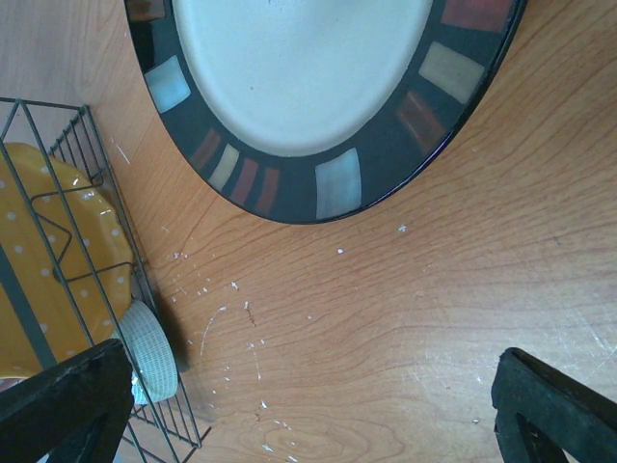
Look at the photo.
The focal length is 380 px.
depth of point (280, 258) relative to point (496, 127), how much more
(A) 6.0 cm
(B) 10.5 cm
B
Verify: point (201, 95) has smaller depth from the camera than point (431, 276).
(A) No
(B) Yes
A
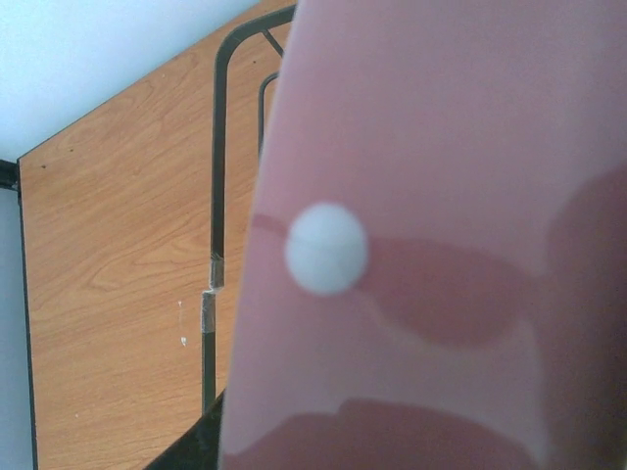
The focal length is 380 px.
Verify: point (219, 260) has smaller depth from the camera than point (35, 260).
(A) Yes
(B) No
A
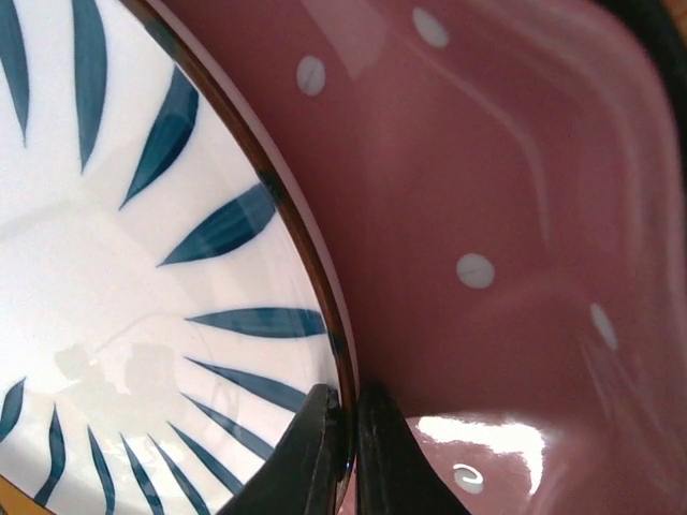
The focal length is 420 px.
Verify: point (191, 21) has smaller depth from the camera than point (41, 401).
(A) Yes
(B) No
A
